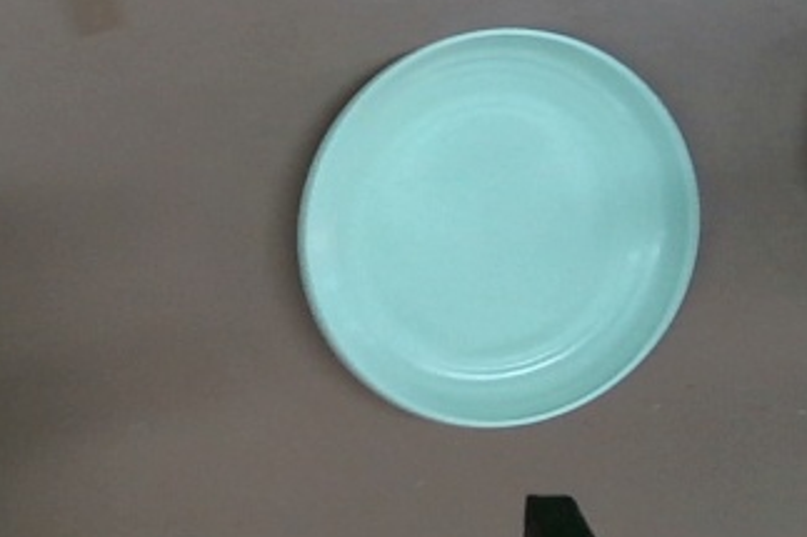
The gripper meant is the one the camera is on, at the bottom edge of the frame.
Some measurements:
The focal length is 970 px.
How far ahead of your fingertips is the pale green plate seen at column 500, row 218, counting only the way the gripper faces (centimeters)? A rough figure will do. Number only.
33
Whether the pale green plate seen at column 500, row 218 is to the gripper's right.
yes
